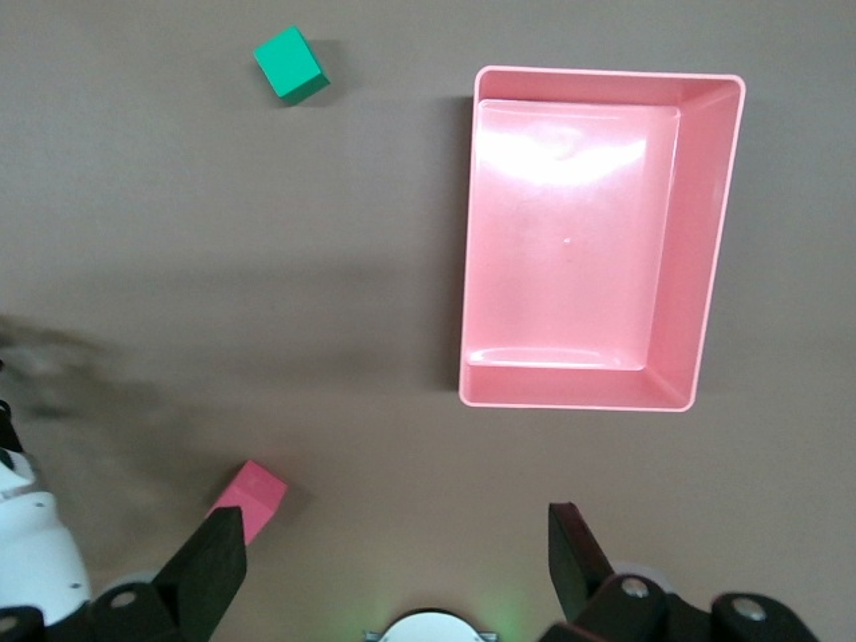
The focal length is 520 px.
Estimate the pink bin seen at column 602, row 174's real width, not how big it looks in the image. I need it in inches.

Approx. 10.0 inches.

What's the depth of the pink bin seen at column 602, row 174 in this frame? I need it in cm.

Approx. 56.9 centimetres.

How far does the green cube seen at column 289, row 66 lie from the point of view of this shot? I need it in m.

Approx. 0.496 metres.

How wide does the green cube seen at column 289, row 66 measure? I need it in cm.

Approx. 4.8 centimetres.

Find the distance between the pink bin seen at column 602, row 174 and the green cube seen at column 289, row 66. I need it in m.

Approx. 0.344 metres.

